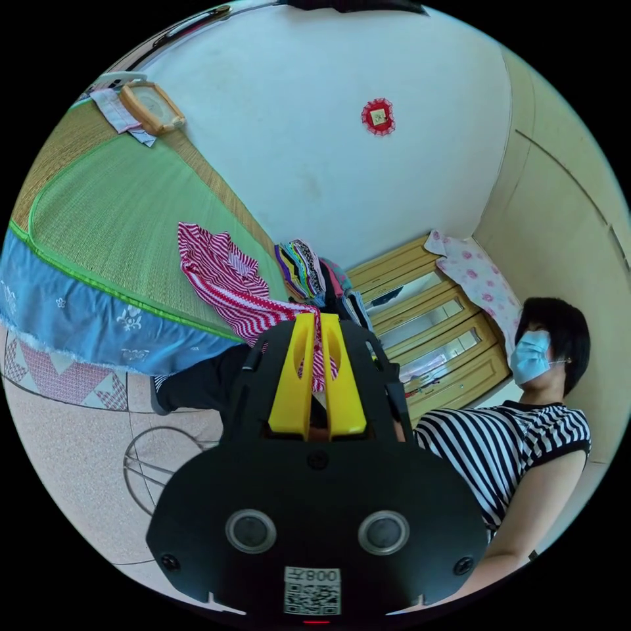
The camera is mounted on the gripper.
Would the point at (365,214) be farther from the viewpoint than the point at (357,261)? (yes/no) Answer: No.
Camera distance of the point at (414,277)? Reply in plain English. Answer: 2.06 m.
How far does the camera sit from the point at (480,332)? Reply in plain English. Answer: Its depth is about 1.63 m.
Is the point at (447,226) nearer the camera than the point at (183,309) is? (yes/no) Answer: No.
